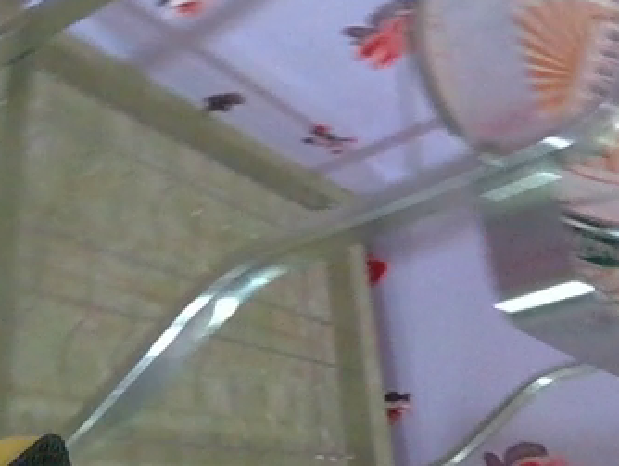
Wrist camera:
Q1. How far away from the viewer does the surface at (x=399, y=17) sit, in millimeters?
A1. 626 millimeters

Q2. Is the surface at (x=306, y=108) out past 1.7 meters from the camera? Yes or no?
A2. no

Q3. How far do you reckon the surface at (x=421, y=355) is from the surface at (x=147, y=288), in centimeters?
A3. 42.1 centimeters

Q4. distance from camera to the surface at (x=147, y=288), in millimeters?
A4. 580 millimeters

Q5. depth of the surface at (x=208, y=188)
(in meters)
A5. 0.682 meters

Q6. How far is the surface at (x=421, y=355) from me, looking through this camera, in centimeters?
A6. 89.1 centimeters

